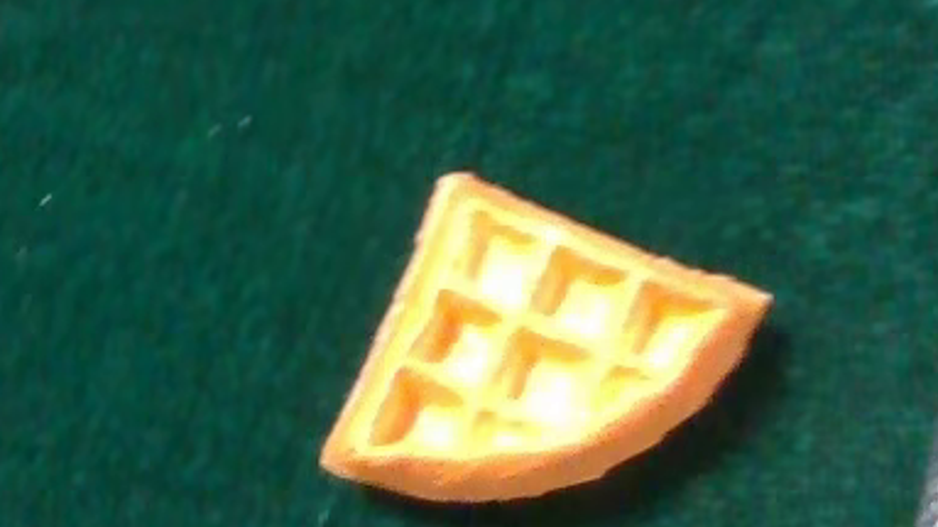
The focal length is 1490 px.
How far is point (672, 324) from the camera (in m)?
0.367
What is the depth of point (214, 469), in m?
0.394
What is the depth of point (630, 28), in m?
0.420
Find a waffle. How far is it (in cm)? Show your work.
Pixel: (542, 346)
Endpoints: (385, 318), (667, 431)
Span in pixels = √((667 - 385)² + (431 - 318)²) = 304 px
Real span ≈ 7.3 cm
Distance = focal length × real span / span in pixels = 1490 × 7.3 / 304 = 35.8 cm
